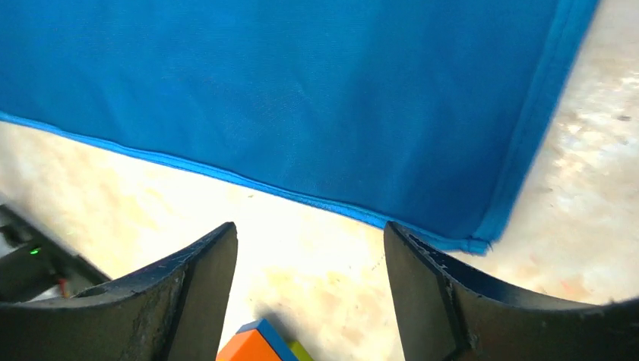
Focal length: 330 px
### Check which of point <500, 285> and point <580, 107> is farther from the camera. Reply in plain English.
The more distant is point <580, 107>.

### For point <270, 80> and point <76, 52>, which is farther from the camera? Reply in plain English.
Point <76, 52> is further away.

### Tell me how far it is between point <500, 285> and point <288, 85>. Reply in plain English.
Roughly 118 mm in a straight line.

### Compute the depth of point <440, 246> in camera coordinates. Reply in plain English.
Around 151 mm.

